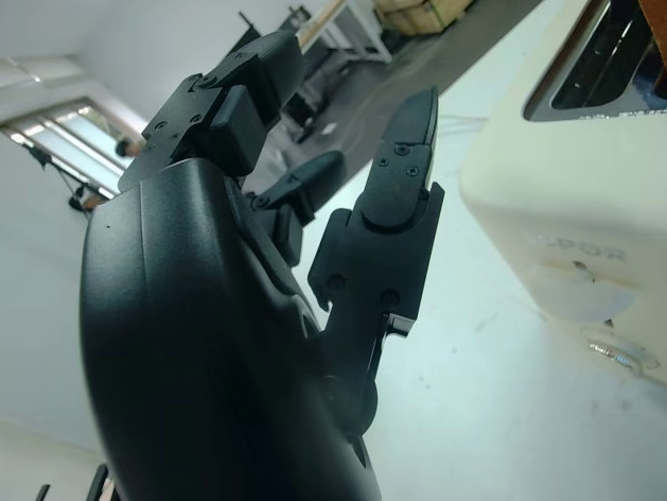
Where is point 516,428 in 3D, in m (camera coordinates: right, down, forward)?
(0.126, 0.122, 0.222)

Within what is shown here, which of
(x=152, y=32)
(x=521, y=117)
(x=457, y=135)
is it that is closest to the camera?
(x=521, y=117)

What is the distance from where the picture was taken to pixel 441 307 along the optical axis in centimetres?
31.2

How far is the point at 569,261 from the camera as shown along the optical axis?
13.4 cm

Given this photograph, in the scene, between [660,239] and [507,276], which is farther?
[507,276]

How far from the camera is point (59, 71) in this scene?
3.128 metres

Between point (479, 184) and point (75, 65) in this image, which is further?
point (75, 65)

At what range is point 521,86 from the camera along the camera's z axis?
164mm

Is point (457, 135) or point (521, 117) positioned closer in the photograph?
point (521, 117)

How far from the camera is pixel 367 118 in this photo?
2446mm

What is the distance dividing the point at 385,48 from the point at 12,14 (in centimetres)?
323.7

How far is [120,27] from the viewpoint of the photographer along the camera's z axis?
125.59 inches

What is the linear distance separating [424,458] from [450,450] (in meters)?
0.022

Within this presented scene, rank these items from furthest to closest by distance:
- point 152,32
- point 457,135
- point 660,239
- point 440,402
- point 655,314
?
point 152,32
point 457,135
point 440,402
point 655,314
point 660,239

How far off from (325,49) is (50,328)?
3515 millimetres

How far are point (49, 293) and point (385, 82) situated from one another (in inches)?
105.41

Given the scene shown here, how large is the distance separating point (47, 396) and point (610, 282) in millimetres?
1693

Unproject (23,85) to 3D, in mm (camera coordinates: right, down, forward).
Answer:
(-2830, -1506, 2681)

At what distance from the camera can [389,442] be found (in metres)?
0.276

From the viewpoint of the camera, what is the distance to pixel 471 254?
32.2 centimetres

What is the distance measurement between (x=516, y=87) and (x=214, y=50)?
13.153 feet

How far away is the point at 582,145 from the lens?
121 millimetres

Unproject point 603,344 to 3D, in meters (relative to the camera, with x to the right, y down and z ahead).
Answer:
(0.142, 0.049, 0.168)
